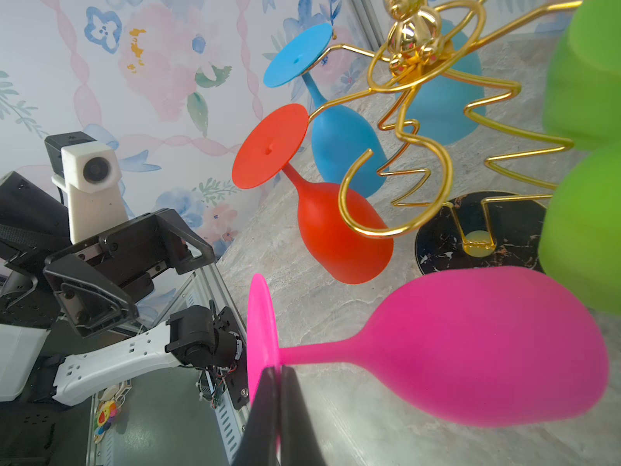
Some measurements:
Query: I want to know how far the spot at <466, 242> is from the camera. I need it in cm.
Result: 37.1
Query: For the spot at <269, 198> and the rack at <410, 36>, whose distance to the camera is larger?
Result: spot at <269, 198>
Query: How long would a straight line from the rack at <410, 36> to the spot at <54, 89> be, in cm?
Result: 58.3
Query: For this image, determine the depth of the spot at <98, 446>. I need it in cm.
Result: 60.8
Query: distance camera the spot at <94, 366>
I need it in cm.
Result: 38.5
